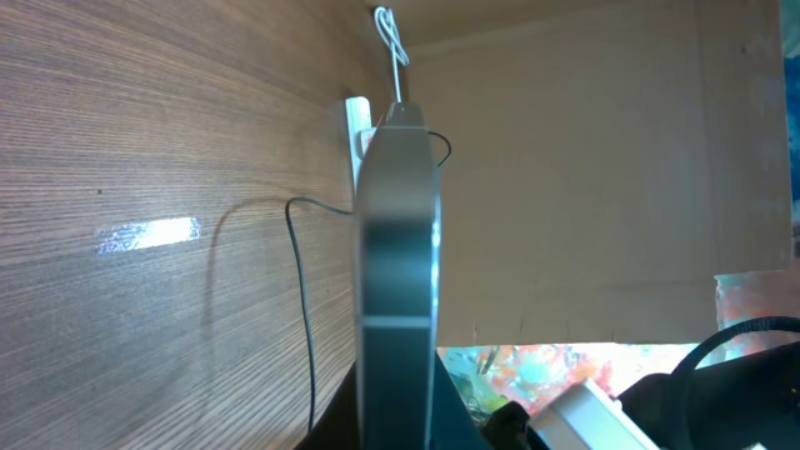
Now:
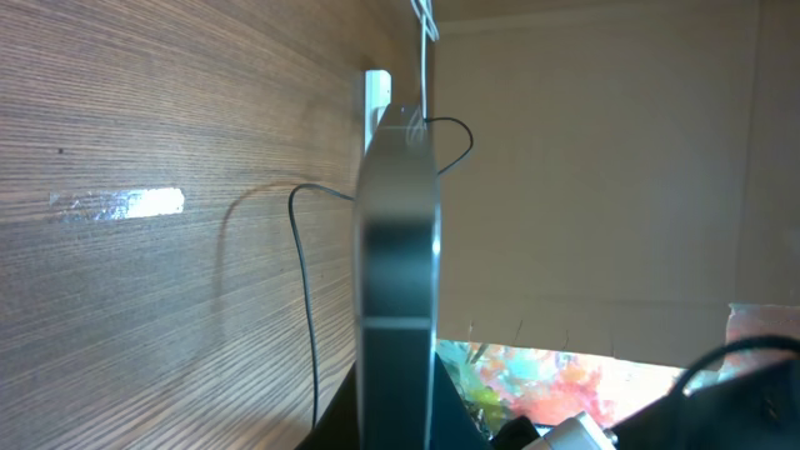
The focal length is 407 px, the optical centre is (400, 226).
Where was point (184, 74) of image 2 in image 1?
[190, 118]
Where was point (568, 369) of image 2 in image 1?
[578, 367]
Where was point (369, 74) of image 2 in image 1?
[349, 101]
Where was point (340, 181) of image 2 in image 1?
[334, 202]
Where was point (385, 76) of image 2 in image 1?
[364, 102]
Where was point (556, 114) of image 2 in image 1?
[528, 119]
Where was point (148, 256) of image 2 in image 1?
[175, 278]
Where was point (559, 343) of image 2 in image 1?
[561, 335]
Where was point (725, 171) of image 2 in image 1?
[690, 153]
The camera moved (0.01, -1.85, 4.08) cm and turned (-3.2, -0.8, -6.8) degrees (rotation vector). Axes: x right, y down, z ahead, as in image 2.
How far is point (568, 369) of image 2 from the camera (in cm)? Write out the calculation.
Same point in image 1: (578, 367)
Lens distortion: small
Corrected for the turn = (578, 367) rotated by (3.2, 0.8, 6.8) degrees = (565, 363)
Disparity in y = 363 - 369 = -6 px, too small to triangulate
Depth ≈ 237.4 cm
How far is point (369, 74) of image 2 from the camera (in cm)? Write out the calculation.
Same point in image 1: (349, 101)
Lens distortion: small
Corrected for the turn = (349, 101) rotated by (3.2, 0.8, 6.8) degrees = (371, 71)
Disparity in y = 71 - 74 = -3 px, too small to triangulate
Depth ≈ 60.2 cm
